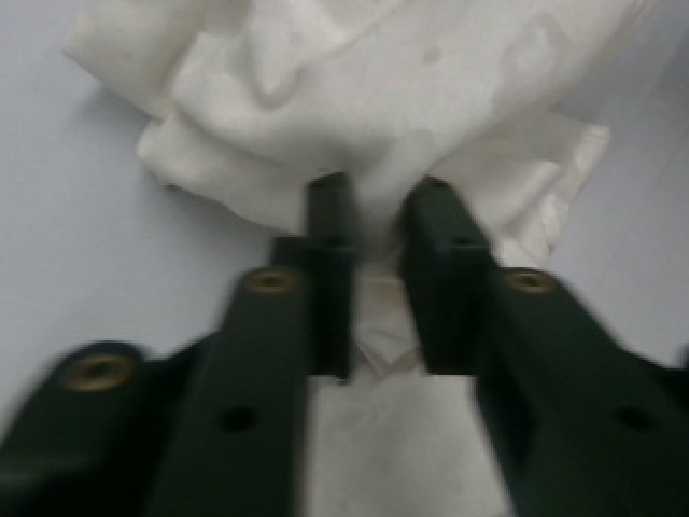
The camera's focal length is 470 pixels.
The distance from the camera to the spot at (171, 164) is 5.5 inches.
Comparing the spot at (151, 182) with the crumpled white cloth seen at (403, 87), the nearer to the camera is the crumpled white cloth seen at (403, 87).
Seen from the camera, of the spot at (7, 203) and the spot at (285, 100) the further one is the spot at (7, 203).
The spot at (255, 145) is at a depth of 4.6 inches.
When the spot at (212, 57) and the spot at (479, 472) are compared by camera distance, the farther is the spot at (212, 57).
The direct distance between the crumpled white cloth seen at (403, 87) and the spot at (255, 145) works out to 1.6 inches.
